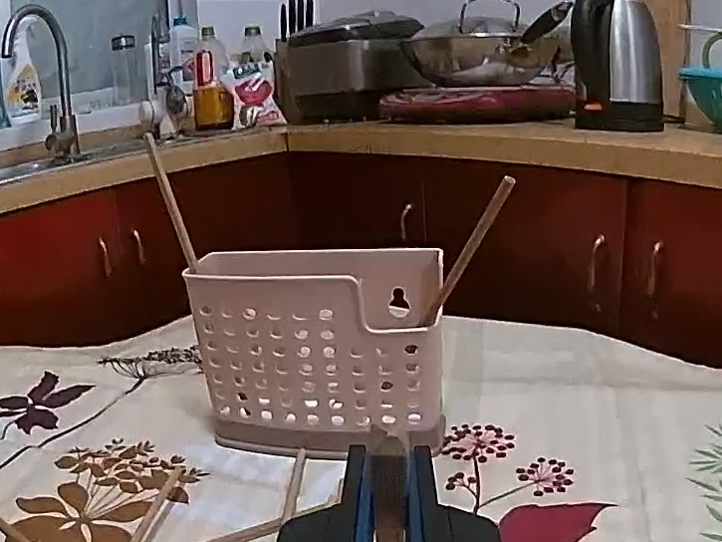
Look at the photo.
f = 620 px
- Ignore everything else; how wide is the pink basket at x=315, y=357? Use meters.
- 0.182m
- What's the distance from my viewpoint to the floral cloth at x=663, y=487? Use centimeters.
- 39.6cm
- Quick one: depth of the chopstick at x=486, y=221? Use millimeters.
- 350mm
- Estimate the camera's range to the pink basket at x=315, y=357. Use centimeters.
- 43.6cm
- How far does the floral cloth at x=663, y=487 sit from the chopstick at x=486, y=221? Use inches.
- 9.1in
